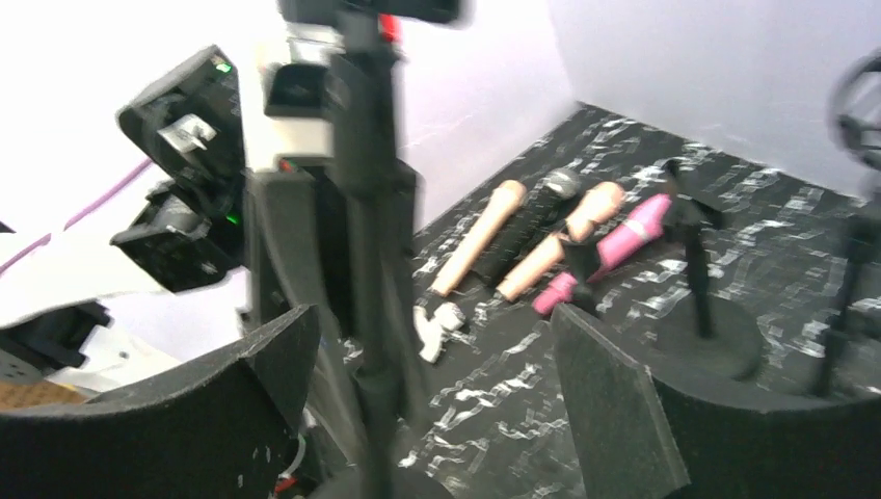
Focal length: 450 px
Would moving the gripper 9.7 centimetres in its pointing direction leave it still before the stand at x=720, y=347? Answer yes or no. Yes.
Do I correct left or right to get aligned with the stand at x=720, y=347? right
